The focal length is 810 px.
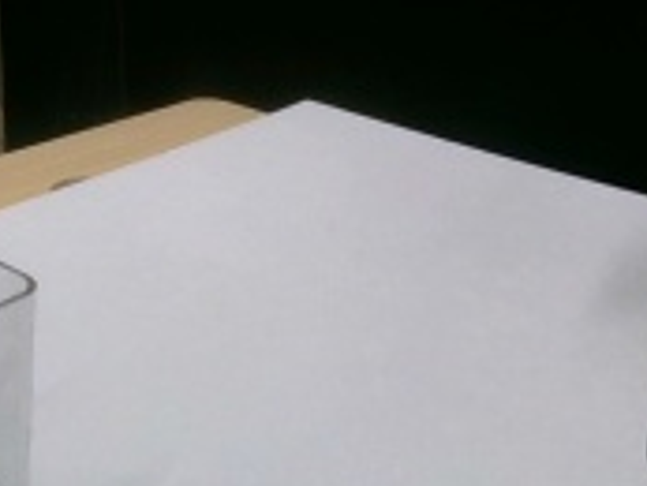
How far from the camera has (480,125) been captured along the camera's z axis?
4.401ft

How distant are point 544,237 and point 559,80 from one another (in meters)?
0.818

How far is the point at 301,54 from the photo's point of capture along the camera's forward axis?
1.466m

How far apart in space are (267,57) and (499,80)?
1.394ft

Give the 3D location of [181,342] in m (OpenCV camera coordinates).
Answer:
(-0.060, 0.042, 0.336)

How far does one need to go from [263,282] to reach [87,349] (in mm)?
105

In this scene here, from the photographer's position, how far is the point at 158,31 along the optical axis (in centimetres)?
158.9

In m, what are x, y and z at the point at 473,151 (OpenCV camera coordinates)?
(0.109, -0.069, 0.643)

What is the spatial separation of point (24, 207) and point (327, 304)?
0.174m

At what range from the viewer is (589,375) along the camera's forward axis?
14.78 inches

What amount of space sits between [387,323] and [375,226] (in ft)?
0.363

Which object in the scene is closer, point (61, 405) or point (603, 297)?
point (61, 405)

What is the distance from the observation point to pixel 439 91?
136.0cm

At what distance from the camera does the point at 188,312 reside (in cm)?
36.0

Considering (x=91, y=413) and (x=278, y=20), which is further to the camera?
(x=278, y=20)

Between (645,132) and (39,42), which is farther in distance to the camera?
(39,42)

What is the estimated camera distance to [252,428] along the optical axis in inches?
11.61

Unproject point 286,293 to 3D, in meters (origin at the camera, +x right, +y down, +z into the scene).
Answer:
(-0.019, 0.024, 0.391)

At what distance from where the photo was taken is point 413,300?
1.345ft

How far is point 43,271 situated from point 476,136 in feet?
3.501

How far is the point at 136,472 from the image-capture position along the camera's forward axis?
260 mm

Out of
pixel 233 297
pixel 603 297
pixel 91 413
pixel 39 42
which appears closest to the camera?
pixel 91 413

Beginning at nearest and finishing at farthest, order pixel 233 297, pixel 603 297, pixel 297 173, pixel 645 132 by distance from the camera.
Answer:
1. pixel 233 297
2. pixel 603 297
3. pixel 297 173
4. pixel 645 132
